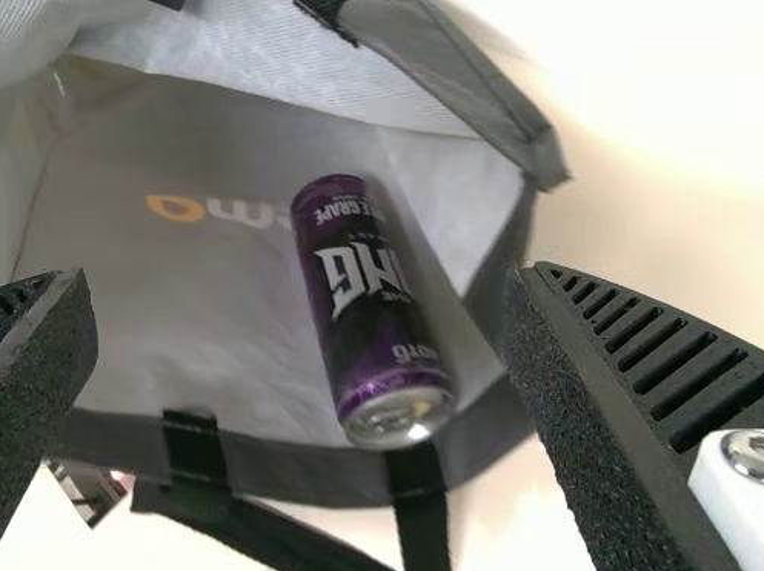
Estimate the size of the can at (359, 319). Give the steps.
True span: about 16.0 cm
Edge pixels: (301, 189), (415, 442)
Span in the image = sqrt((415 - 301)^2 + (442 - 189)^2) = 277 px
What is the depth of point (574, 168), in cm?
40.7
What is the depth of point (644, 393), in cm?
8.0
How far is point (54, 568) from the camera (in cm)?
32.9
